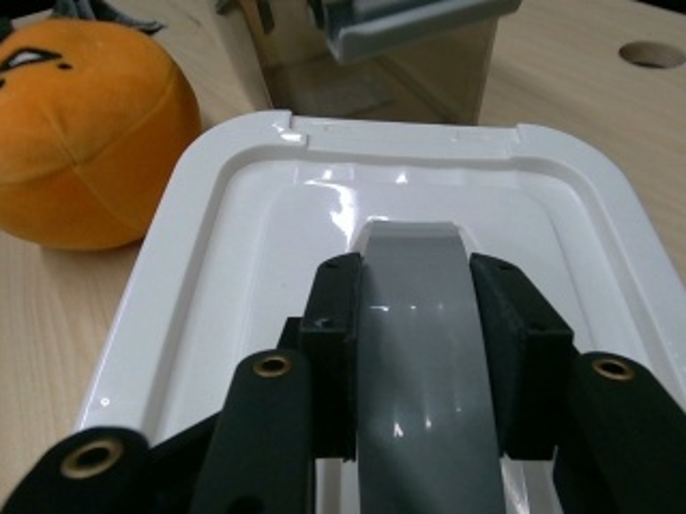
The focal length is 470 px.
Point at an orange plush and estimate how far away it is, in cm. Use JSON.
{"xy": [73, 125], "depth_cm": 20.1}
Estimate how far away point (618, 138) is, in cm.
30.1
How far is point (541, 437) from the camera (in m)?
0.073
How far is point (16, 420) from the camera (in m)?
0.204
